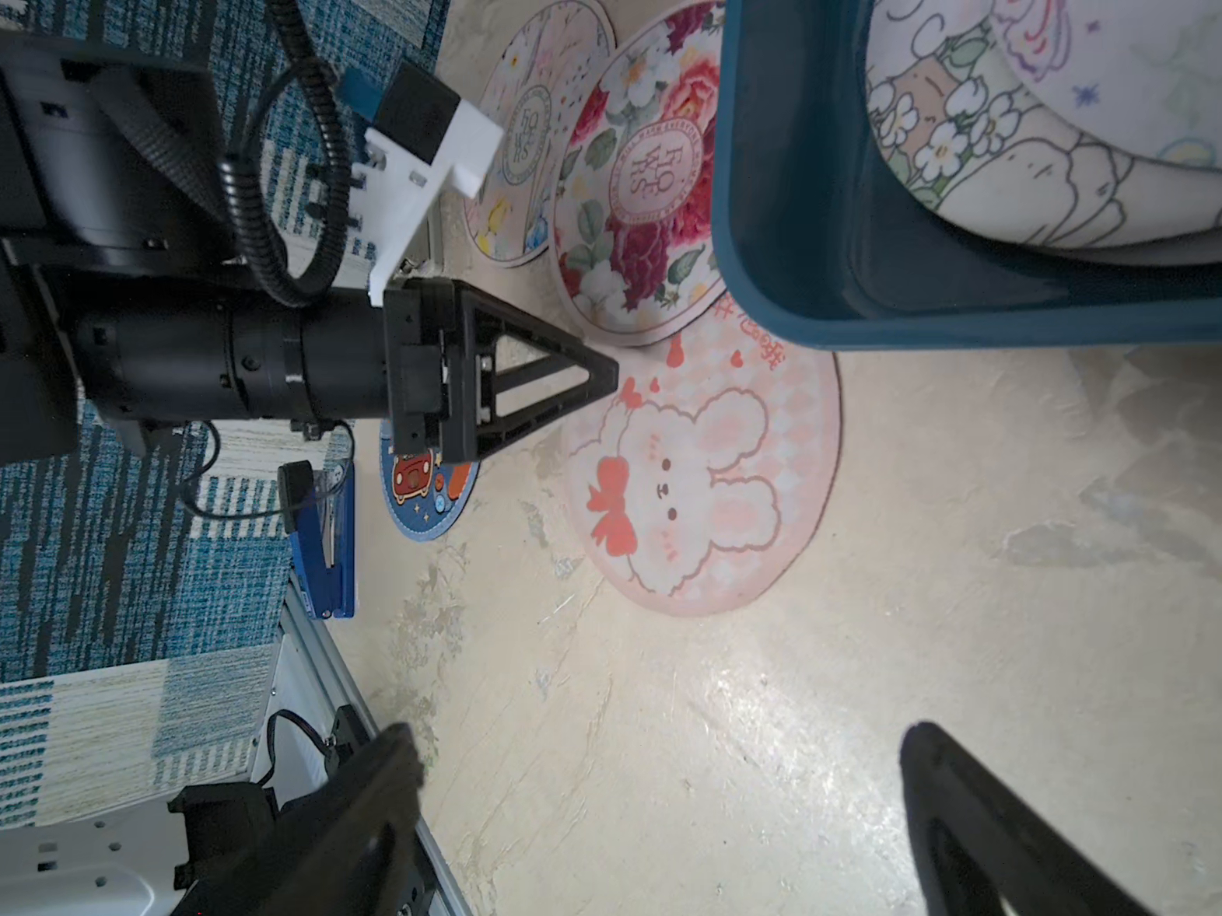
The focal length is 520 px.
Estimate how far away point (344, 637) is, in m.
0.543
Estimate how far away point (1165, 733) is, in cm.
15.6
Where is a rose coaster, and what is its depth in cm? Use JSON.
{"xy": [538, 129], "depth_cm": 37.9}
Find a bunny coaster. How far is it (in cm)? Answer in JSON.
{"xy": [698, 477], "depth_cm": 27.0}
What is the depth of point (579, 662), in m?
0.317
